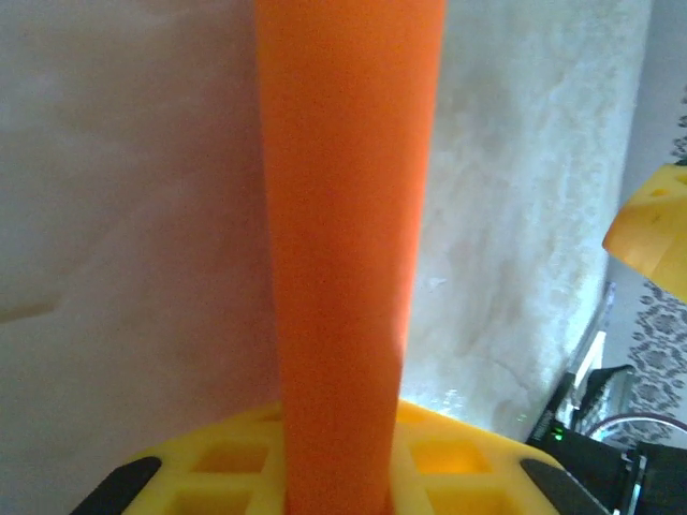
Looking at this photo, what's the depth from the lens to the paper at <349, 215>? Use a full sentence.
Seen from the camera, the paper at <349, 215> lies at a depth of 4.5 centimetres.
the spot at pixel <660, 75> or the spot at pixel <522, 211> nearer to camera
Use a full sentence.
Of the spot at pixel <660, 75> and the spot at pixel <522, 211>, the camera is closer to the spot at pixel <522, 211>.
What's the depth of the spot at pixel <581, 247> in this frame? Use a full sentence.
The scene depth at the spot at pixel <581, 247> is 38.8 centimetres.
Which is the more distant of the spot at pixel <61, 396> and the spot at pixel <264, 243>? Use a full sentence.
Measured from the camera, the farther of the spot at pixel <61, 396> and the spot at pixel <264, 243> is the spot at pixel <264, 243>.
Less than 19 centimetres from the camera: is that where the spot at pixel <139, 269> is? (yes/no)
Yes
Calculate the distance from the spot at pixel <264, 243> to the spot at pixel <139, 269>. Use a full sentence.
The spot at pixel <264, 243> and the spot at pixel <139, 269> are 3.1 centimetres apart.
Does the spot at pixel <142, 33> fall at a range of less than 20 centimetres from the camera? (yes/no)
Yes
